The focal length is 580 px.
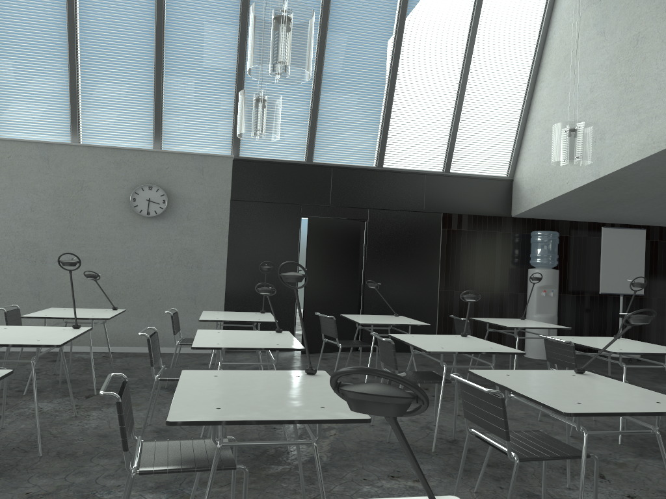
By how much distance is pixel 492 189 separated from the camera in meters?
8.32

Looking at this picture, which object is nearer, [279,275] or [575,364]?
[279,275]

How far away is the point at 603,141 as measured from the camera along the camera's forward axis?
646 centimetres

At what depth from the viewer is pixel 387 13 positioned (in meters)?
7.45

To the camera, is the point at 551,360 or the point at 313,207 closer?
the point at 551,360

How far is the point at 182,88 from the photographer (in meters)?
7.26

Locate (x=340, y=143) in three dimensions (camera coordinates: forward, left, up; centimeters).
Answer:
(784, -10, 145)

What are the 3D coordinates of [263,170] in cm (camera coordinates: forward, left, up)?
(768, 92, 105)

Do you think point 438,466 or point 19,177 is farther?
point 19,177

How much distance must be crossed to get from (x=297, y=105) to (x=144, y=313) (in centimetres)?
331

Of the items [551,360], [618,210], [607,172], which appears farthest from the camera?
[618,210]

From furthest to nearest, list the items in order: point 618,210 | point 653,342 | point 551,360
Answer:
point 653,342, point 618,210, point 551,360

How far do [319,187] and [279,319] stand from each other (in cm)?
186

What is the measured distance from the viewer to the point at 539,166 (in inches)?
304

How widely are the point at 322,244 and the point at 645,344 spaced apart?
13.5ft

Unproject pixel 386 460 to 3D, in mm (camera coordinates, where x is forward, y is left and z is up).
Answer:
(3560, -331, -1307)

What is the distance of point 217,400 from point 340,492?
47.2 inches

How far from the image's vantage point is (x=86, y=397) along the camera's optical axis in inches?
188

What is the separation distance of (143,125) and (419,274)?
13.7 feet

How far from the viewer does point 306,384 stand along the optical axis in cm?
255

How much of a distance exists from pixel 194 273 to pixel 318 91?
2.84 meters

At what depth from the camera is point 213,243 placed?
7.32 m

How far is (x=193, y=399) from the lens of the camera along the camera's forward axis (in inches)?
87.0
